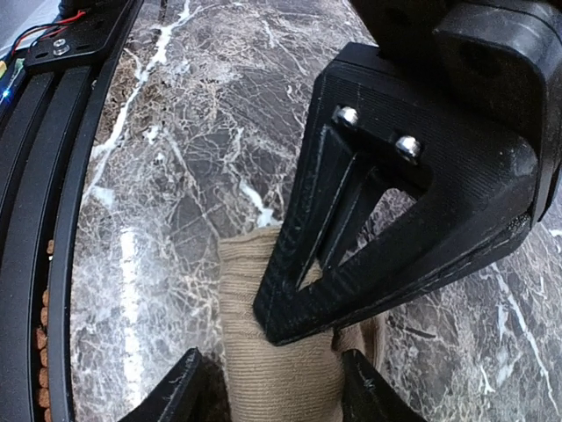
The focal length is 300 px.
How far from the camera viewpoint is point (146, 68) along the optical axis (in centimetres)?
16.8

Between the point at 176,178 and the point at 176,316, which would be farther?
the point at 176,178

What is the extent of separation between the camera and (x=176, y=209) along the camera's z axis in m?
0.125

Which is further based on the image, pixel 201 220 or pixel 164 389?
pixel 201 220

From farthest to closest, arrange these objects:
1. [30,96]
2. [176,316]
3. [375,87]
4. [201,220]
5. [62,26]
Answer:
[62,26], [30,96], [201,220], [176,316], [375,87]

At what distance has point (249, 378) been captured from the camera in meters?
0.076

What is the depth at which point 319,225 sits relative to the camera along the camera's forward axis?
81 mm

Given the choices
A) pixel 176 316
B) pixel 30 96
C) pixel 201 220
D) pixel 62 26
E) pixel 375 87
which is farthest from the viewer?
pixel 62 26

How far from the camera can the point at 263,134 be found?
15.3 cm

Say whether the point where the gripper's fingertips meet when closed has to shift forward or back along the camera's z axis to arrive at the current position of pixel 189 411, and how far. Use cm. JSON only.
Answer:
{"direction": "back", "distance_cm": 2.9}

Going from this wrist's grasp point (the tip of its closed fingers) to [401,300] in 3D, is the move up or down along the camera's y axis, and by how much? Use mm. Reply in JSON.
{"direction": "up", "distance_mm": 28}

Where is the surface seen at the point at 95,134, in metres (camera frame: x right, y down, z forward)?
(-0.094, -0.041, 0.137)

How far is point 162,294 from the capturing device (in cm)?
10.7

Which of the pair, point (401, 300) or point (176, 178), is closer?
point (401, 300)

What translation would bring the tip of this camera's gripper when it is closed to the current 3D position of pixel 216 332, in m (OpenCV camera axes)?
(-0.021, -0.008, 0.010)

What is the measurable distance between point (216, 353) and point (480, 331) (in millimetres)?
126

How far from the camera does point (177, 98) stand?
0.158 m

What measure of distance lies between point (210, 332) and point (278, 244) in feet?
0.152

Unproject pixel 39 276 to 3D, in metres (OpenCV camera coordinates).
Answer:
(-0.101, 0.028, 0.102)

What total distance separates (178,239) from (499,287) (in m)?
0.167

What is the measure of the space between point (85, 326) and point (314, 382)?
3.38 inches

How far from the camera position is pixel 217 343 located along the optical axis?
102 mm

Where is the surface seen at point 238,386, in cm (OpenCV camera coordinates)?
(-1.0, 5.1, 7.7)

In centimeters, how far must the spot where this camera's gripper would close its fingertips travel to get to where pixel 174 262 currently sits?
5.4

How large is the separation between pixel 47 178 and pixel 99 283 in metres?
0.065

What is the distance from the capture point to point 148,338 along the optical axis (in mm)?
98

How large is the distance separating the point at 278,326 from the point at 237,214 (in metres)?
0.061
